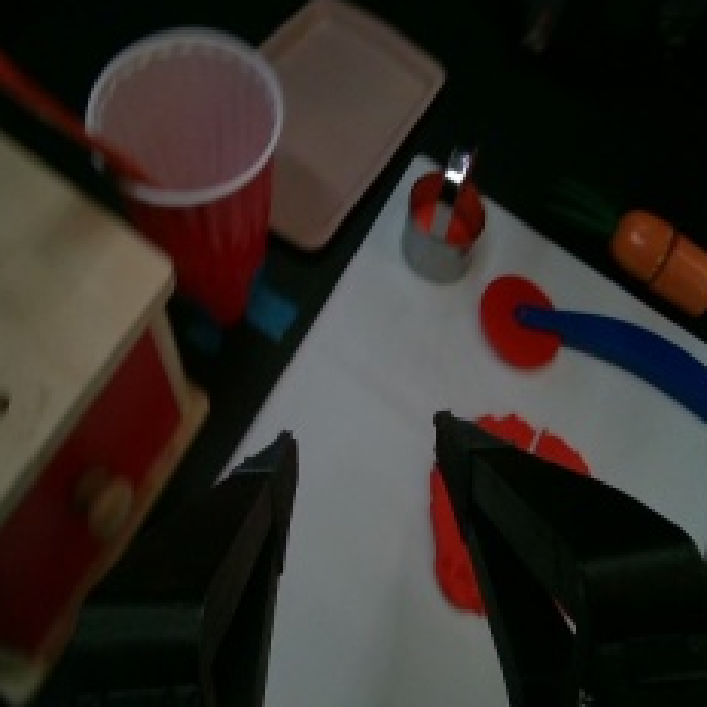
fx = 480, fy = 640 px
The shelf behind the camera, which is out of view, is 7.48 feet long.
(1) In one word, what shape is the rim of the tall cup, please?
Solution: Round
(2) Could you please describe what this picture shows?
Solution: A dim view past two dark gripper fingers shows a white board with flattened red dough, a cutter wheel with a blue handle and a small metal cutter, beside a toy carrot, a tall cup, a tray and a wooden box with a drawer.
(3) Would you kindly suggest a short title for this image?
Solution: Robot Gripper Over a Dough Board
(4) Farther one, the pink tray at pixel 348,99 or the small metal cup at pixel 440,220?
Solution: The pink tray.
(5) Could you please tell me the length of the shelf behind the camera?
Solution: 7.48 feet
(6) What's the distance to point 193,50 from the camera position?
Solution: Approximately 246 mm.
